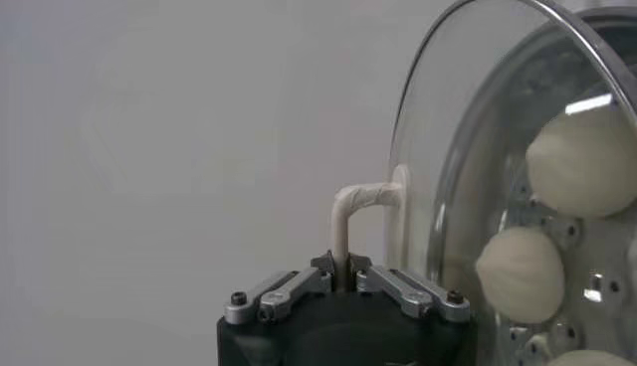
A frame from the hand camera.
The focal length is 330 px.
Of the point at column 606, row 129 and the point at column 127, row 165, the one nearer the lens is the point at column 606, row 129.
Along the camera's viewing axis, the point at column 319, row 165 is 53.0 cm out.
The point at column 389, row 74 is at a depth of 54.4 cm.
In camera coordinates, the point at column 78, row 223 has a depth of 50.5 cm.
